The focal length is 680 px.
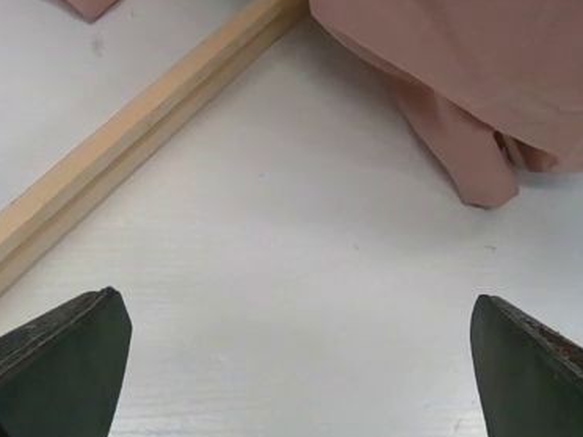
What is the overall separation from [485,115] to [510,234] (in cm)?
9.4

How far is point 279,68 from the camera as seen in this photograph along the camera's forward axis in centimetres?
44.1

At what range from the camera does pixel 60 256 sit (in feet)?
1.129

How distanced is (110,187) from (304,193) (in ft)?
0.364

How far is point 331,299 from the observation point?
37.4 cm

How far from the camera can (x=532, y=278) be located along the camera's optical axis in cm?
42.0

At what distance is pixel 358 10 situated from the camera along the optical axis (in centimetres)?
36.1

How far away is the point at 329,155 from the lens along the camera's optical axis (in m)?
0.419

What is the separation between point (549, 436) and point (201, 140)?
32.7 cm

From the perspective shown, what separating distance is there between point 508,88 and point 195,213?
0.179 metres

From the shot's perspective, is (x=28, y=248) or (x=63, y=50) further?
(x=63, y=50)

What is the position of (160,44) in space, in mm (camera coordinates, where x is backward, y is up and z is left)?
(-423, 107, 80)

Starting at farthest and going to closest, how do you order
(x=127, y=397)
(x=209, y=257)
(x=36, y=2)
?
(x=36, y=2) > (x=209, y=257) > (x=127, y=397)

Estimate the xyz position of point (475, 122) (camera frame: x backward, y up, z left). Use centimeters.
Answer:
(-39.8, 5.6, -10.9)

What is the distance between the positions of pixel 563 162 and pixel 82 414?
1.096 ft

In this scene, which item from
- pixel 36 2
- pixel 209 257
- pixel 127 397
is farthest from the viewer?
pixel 36 2

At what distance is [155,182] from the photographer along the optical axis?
378 millimetres

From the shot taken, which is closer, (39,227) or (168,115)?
(39,227)

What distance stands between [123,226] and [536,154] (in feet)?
0.799

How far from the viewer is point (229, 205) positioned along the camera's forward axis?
1.261 ft

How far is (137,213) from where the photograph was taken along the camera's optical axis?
366mm

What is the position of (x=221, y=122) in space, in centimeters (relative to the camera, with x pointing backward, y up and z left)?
(-40.9, 5.7, 4.1)

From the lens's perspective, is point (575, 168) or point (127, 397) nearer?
point (127, 397)
